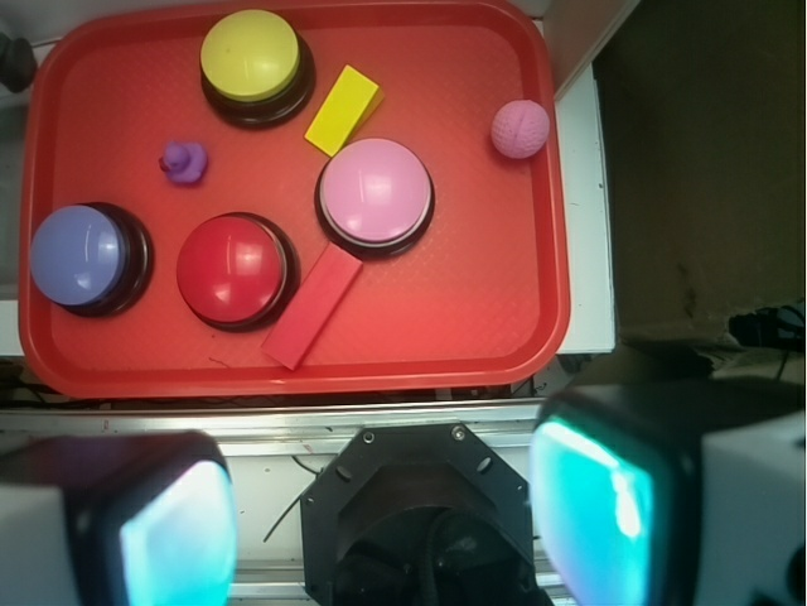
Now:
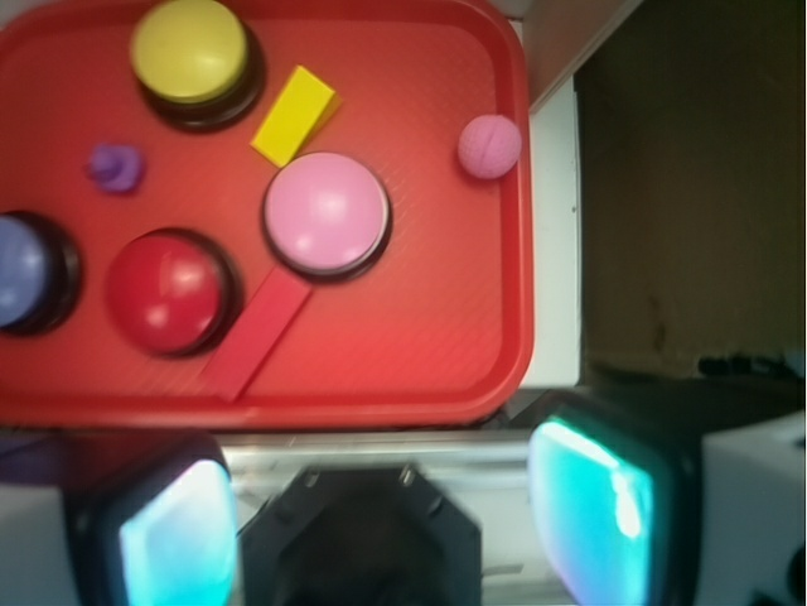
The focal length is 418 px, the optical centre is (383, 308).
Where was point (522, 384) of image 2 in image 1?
[561, 350]
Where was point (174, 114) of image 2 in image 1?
[236, 112]
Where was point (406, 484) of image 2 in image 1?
[458, 441]
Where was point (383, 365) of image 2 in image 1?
[430, 334]
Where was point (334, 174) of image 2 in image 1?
[382, 158]
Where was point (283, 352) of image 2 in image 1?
[337, 324]
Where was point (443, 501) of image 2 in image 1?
[493, 459]
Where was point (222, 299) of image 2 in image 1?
[283, 274]
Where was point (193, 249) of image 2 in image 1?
[255, 231]
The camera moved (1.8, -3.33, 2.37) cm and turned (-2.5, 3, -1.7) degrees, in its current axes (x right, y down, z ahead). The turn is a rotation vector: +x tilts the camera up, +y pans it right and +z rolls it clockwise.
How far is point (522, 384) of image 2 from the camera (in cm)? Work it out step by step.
In image 1: (561, 350)
Lens distortion: small
With the camera's turn undone = (561, 350) rotated by (2.5, -3, 1.7) degrees = (534, 336)
Parallax in y = 336 - 384 = -48 px
Pixels from centre = 336 - 308 = 28 px
Depth = (focal length × move down - pixels from centre × move ahead) / parallax = (418 × (-3.33) - 28 × 2.37) / (-48) = (-1391.94 - 66.36) / (-48) = -1458.3 / (-48) = 30.4 cm
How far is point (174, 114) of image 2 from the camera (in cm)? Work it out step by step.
In image 1: (236, 112)
Lens distortion: too large to triangulate
Depth ≈ 26.9 cm
